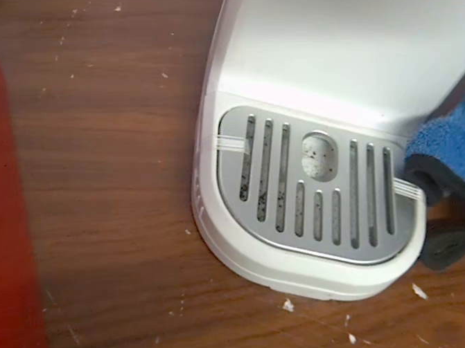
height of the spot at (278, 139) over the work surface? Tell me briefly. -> Its height is 2.6 centimetres.
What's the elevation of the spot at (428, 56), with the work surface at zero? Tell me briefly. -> Its height is 7.1 centimetres.
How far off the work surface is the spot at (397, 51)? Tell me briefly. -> Its height is 6.9 centimetres.
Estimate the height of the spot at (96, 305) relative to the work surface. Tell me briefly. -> It's 0.0 centimetres up.
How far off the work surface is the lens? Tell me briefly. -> It's 20.6 centimetres up.
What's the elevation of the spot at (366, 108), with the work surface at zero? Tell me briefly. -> Its height is 3.5 centimetres.
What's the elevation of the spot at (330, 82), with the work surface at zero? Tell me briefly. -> It's 4.4 centimetres up.
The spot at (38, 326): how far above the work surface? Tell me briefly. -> Its height is 0.0 centimetres.
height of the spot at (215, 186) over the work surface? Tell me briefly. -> It's 2.4 centimetres up.
